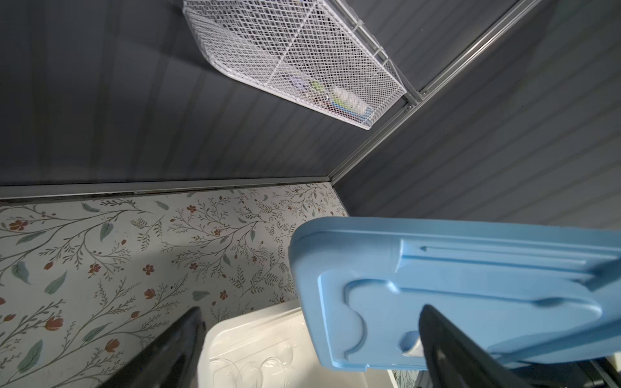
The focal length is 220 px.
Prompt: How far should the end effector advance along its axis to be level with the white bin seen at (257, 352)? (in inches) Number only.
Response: 7.7

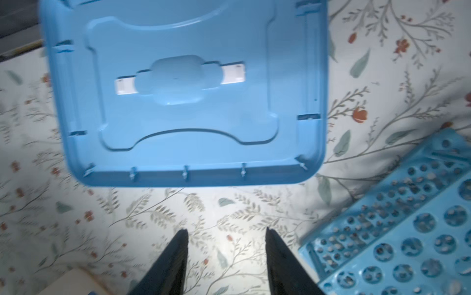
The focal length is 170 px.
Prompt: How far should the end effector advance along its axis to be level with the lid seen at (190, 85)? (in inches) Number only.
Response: 5.9

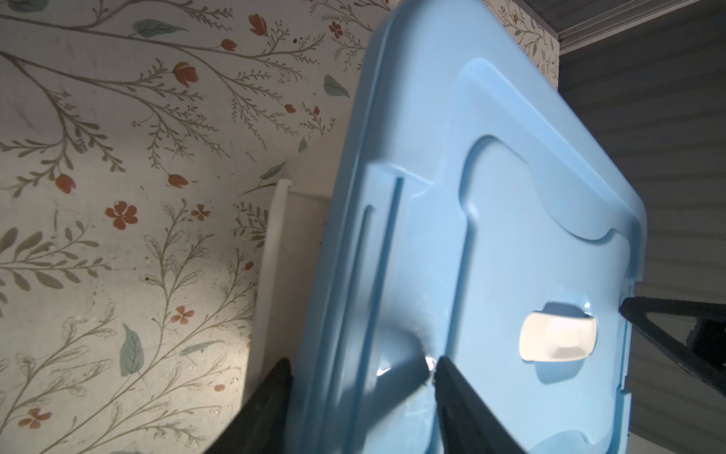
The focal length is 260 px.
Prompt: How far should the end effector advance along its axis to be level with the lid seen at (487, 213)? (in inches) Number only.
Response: 1.5

